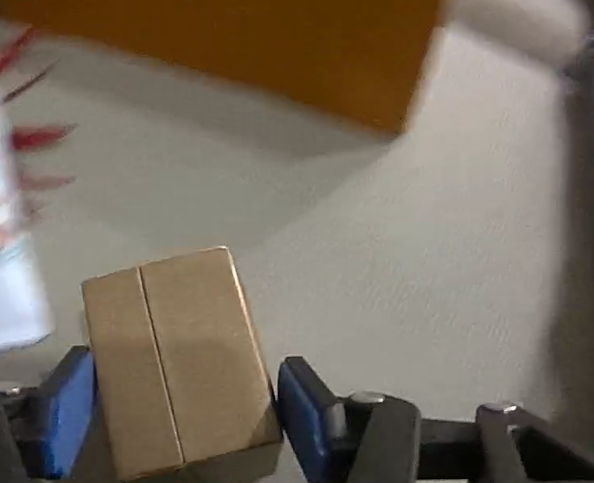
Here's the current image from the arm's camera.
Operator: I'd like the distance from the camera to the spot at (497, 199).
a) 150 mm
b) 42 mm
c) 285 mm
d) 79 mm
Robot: c
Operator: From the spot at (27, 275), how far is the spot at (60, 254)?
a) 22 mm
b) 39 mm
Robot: a
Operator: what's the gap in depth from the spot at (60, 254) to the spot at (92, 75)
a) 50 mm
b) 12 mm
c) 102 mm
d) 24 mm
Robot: a
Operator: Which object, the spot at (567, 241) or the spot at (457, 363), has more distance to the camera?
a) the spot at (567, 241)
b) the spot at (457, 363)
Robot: a
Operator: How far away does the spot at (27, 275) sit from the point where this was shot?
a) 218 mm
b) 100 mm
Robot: a
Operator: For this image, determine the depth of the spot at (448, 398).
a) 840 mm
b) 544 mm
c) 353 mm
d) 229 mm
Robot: d
